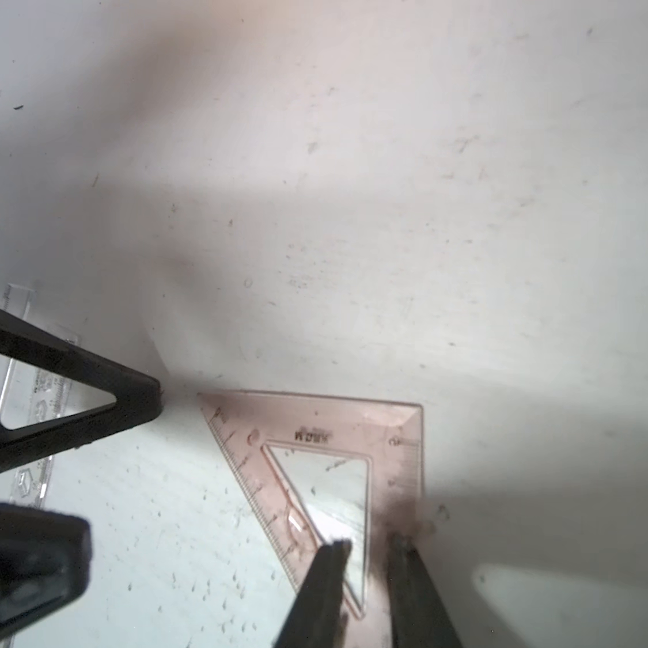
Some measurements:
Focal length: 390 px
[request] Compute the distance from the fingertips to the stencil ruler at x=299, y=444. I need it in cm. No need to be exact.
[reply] 4 cm
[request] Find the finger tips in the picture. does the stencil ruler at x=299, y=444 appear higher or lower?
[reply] higher
